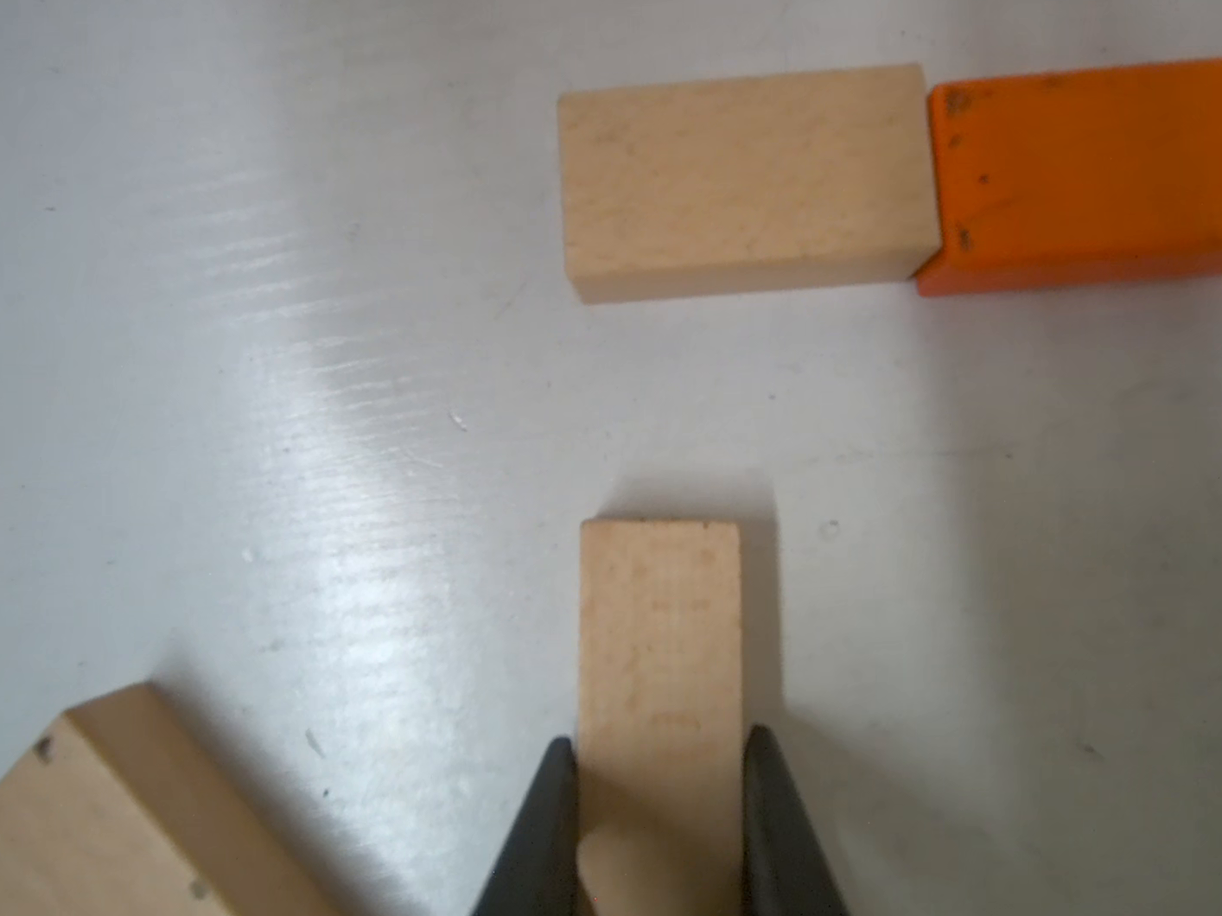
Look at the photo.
Q: How far back from the lens is the plain beige block at 733,185? (in m) Just the number.
A: 0.093
Q: Give me a length estimate for the plain beige block at 733,185. (in m) Just the number.
A: 0.059
